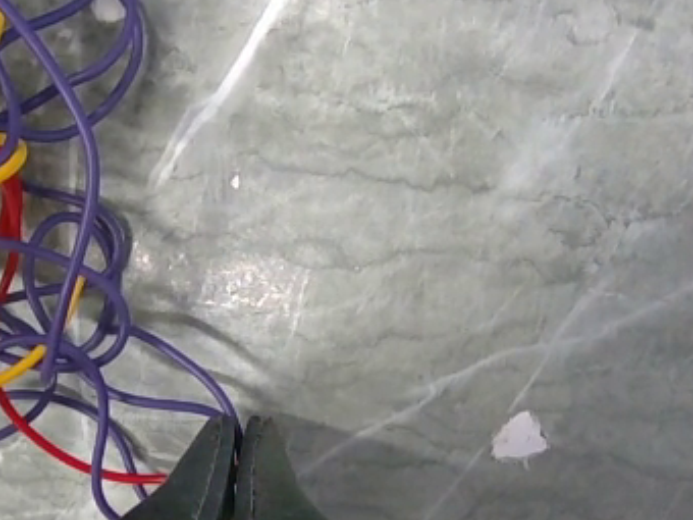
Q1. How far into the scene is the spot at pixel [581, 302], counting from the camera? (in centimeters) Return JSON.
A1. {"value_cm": 14.0}

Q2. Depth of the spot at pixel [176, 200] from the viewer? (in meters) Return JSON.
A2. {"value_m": 0.148}

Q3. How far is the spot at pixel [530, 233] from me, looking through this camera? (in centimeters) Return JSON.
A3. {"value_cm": 13.9}

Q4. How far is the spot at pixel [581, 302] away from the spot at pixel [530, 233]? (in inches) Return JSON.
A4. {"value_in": 0.6}

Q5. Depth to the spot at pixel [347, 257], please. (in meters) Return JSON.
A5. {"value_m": 0.145}

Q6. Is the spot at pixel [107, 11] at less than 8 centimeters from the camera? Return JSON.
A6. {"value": false}

